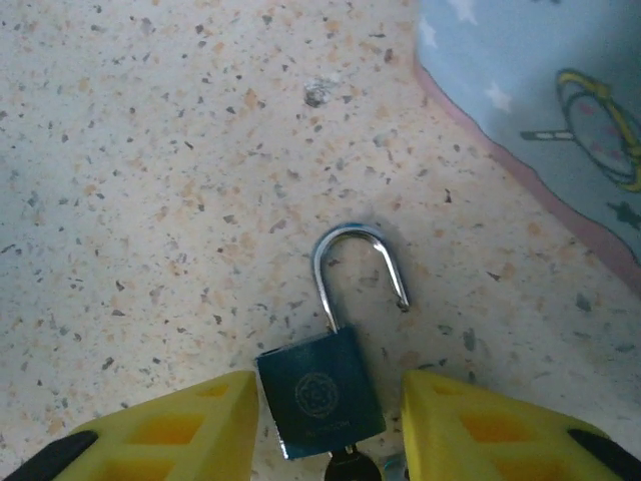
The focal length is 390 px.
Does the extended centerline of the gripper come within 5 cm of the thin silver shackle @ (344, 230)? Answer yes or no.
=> Yes
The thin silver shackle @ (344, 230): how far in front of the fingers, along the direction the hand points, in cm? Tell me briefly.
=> The axial distance from the jaws to the thin silver shackle @ (344, 230) is 2.1 cm.
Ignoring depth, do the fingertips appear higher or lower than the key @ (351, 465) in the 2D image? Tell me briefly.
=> The fingertips are higher in the 2D image.
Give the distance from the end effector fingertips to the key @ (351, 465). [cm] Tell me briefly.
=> The straight-line distance between the gripper tips and the key @ (351, 465) is 1.9 cm.
